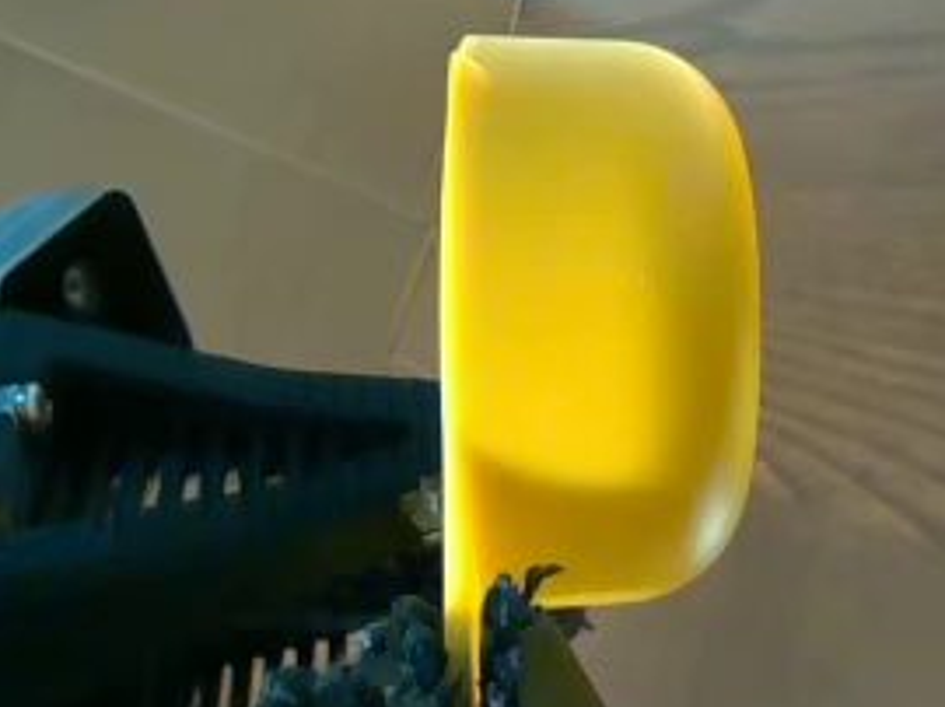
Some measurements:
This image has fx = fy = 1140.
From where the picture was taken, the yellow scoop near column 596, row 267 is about 10.4 cm away.
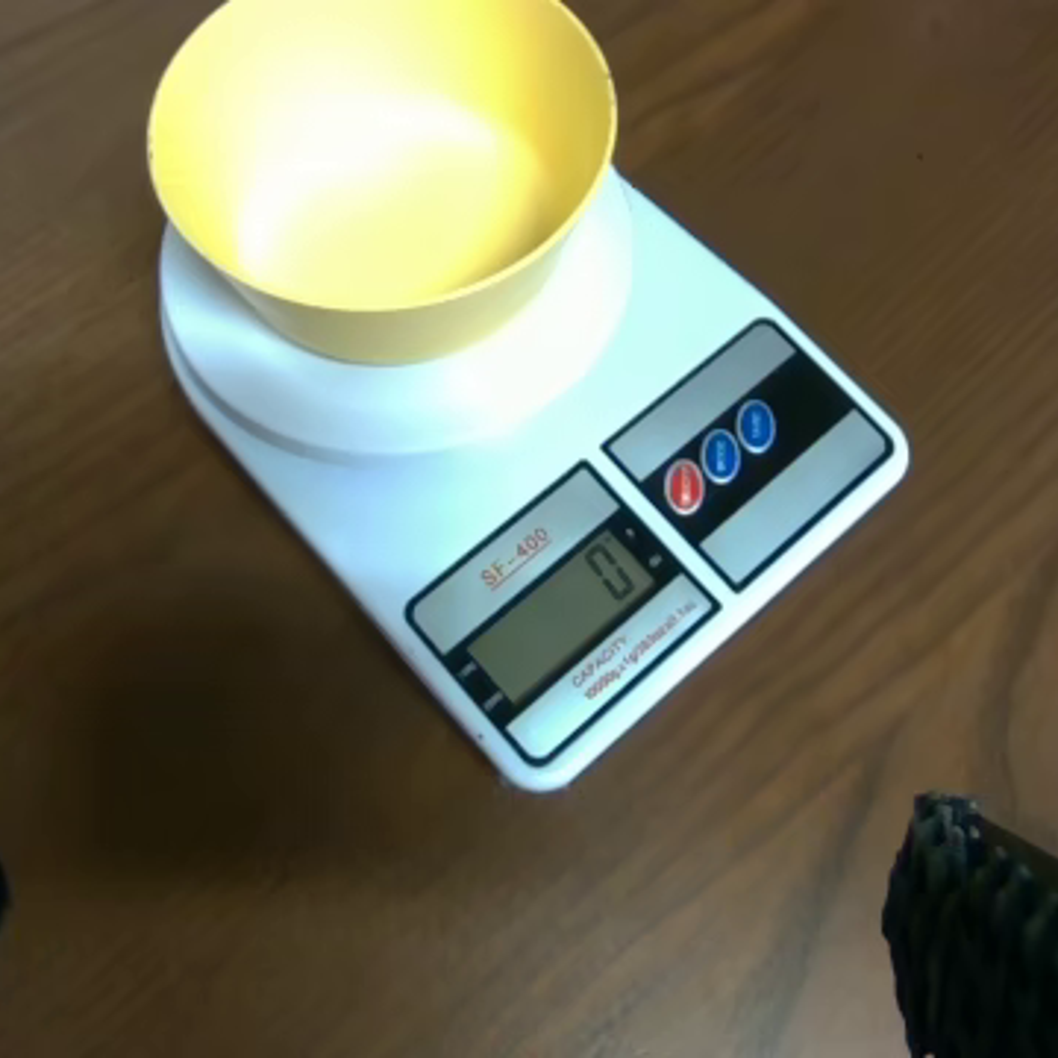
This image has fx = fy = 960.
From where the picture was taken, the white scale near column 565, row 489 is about 26.7 cm away.
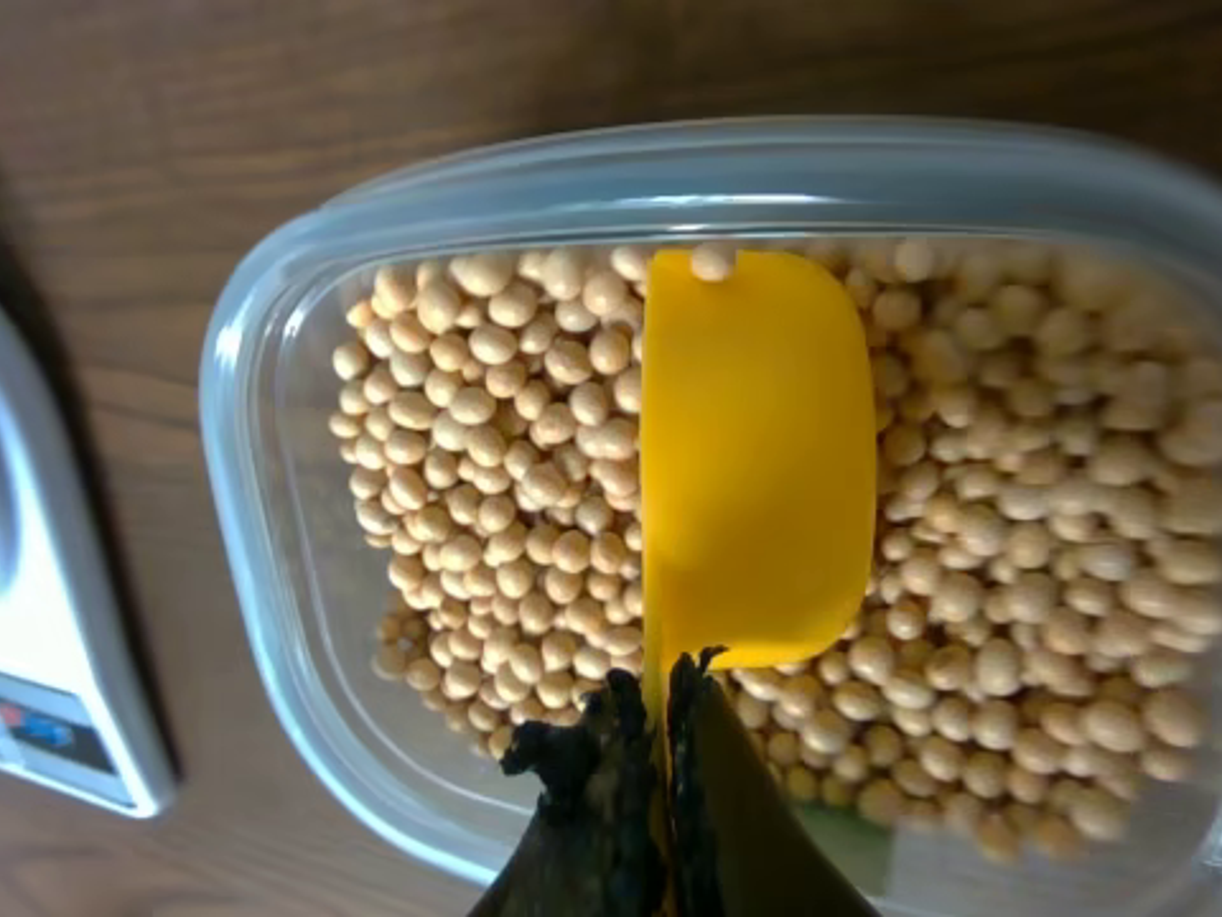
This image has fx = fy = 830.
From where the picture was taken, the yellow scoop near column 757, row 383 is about 10.8 cm away.
